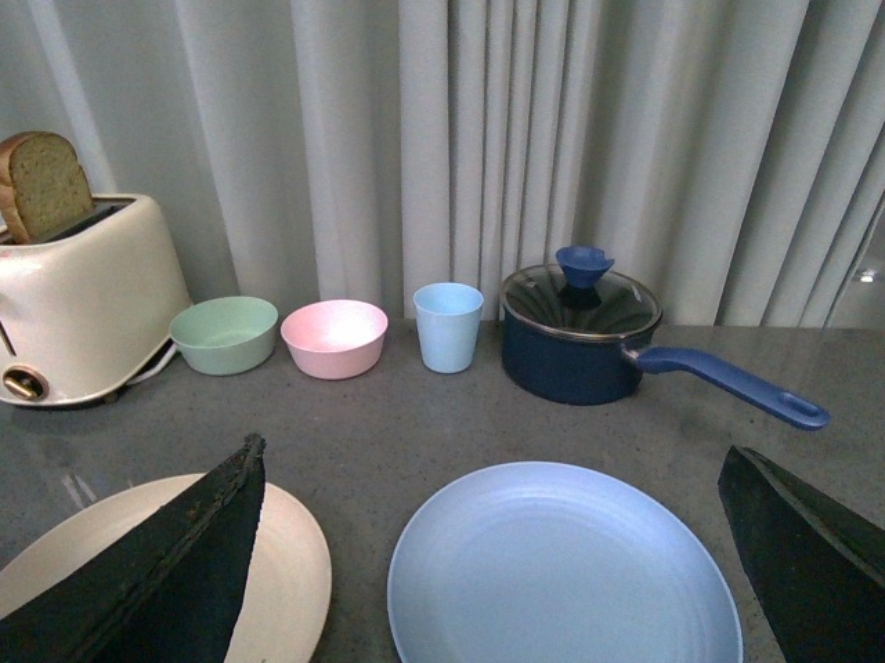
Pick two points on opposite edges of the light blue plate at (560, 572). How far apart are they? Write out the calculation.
Actual size: about 22.4 cm
Edges: (390, 562), (714, 562)
Size in the image = 714 - 390 = 324 px
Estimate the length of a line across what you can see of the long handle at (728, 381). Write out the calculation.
Actual size: about 17.0 cm
Edges: (636, 348), (828, 418)
Size in the image = sqrt((828 - 636)^2 + (418 - 348)^2) = 204 px
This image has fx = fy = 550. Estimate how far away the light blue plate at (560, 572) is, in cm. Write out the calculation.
Distance = focal length * actual size / size in the image = 550 * 22.4 / 324 = 38.0 cm
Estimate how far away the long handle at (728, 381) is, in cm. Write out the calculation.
Distance = focal length * actual size / size in the image = 550 * 17.0 / 204 = 45.8 cm
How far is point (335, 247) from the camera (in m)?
0.675
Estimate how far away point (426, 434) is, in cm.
53.0
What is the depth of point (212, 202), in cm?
68.1
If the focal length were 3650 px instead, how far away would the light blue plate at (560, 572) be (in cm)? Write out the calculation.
Distance = focal length * actual size / size in the image = 3650 * 22.4 / 324 = 252.3 cm
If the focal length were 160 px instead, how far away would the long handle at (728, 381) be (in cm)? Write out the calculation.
Distance = focal length * actual size / size in the image = 160 * 17.0 / 204 = 13.3 cm
